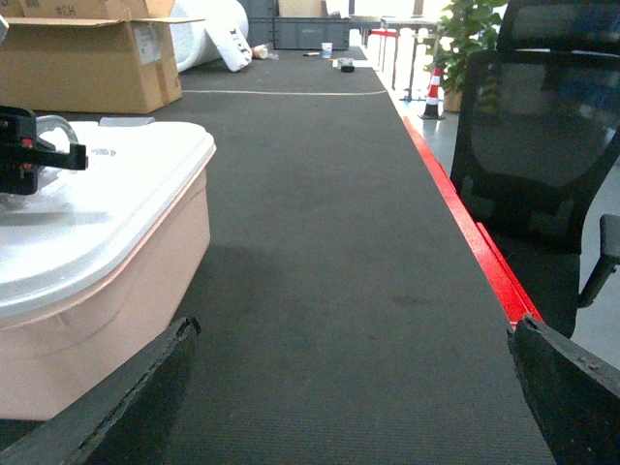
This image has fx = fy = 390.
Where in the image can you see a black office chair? x=542, y=165
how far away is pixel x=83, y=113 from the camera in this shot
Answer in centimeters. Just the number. 115.1
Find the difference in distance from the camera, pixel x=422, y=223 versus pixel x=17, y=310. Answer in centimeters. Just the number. 39.9
